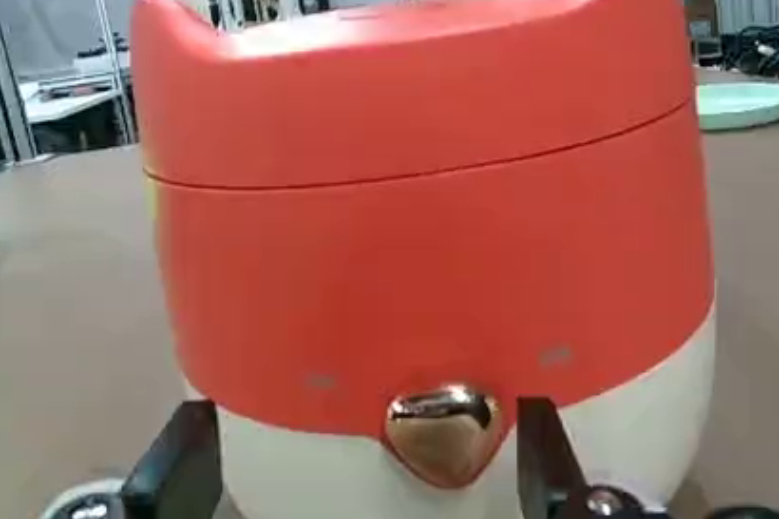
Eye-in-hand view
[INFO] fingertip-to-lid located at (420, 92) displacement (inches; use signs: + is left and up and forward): (-0.4, 2.7, 0.3)
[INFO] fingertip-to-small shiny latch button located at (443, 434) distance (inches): 0.8
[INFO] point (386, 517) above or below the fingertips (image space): below
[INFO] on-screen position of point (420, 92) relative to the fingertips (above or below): above
